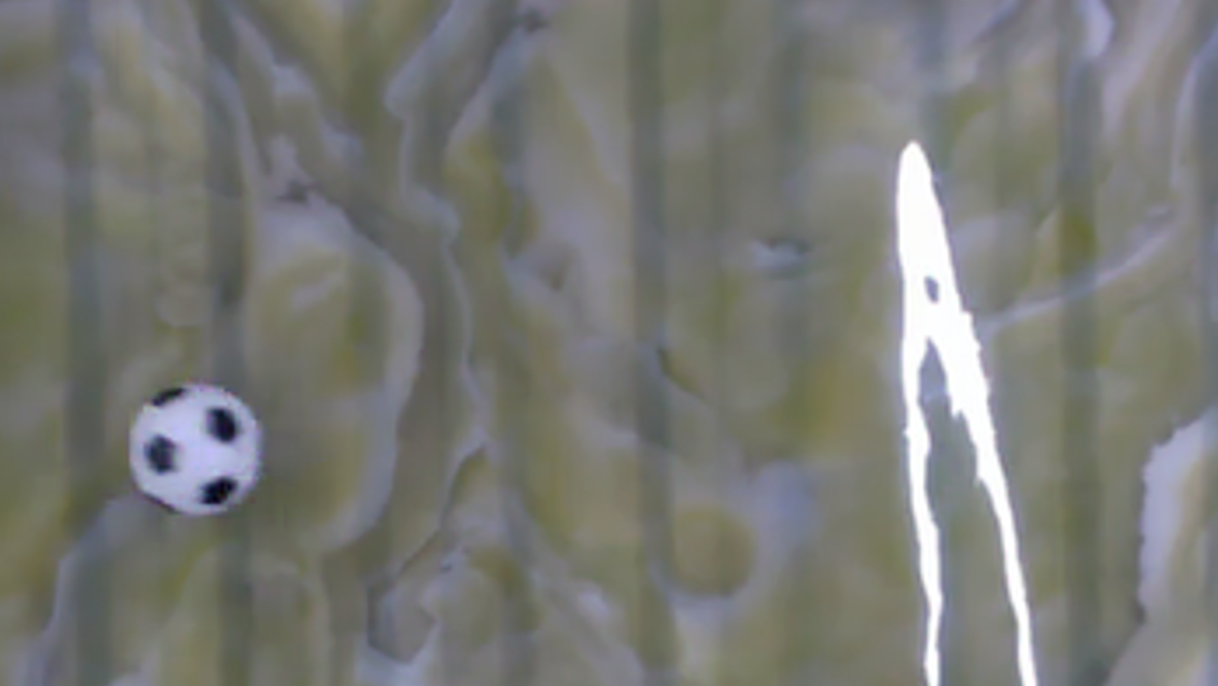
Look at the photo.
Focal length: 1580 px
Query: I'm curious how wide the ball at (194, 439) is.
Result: 1.3 inches
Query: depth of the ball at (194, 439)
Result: 16.4 inches
